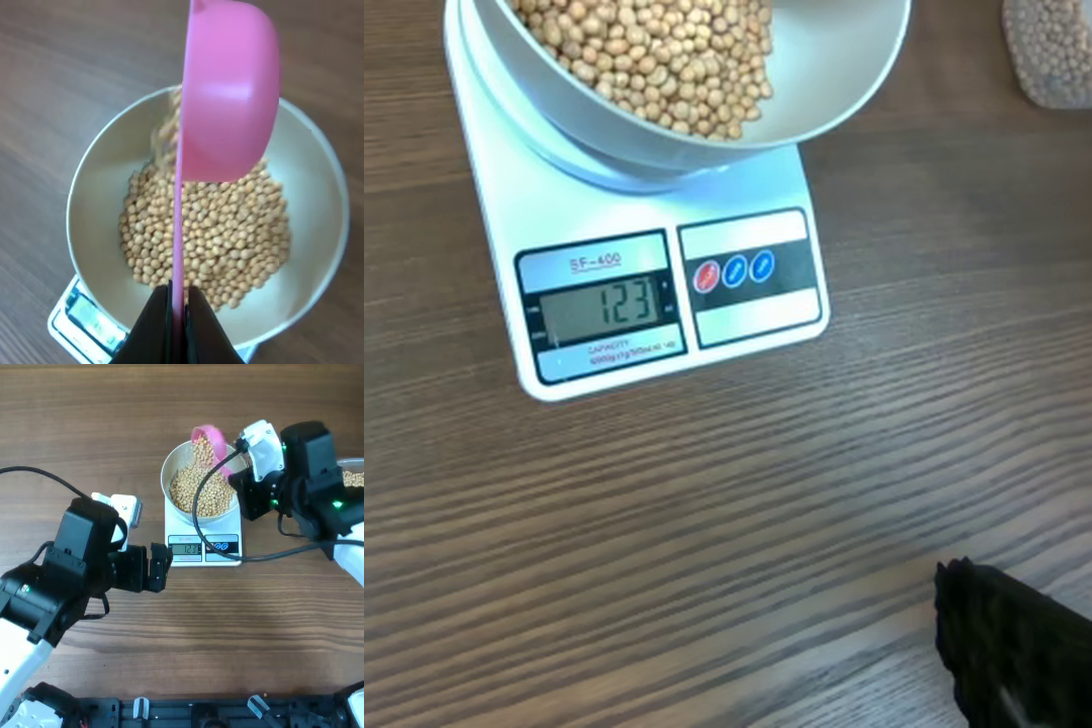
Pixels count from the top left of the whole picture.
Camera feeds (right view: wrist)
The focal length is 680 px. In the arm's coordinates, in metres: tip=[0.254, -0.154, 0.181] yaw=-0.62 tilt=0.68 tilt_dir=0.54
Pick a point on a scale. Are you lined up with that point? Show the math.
Scale: pixel (651, 300)
Going straight down, the gripper lands at: (493, 503)
Offset right in the image ≈ 0.062 m
Offset up in the image ≈ 0.087 m
Image right, in the arm's axes = (cos(yaw), sin(yaw)) = (cos(-0.62), sin(-0.62)) = (0.814, -0.581)
Image up, in the arm's axes = (-sin(yaw), cos(yaw)) = (0.581, 0.814)
Move = offset right · image right + offset up · image up = 0.062 · (0.814, -0.581) + 0.087 · (0.581, 0.814) = (0.101, 0.035) m
Target = tip + move = (0.254, -0.154) + (0.101, 0.035) = (0.355, -0.119) m
Distance to move = √(0.101² + 0.035²) = 0.107 m
Lined up (within 0.02 m)? 0.107 ≥ 0.02, so no
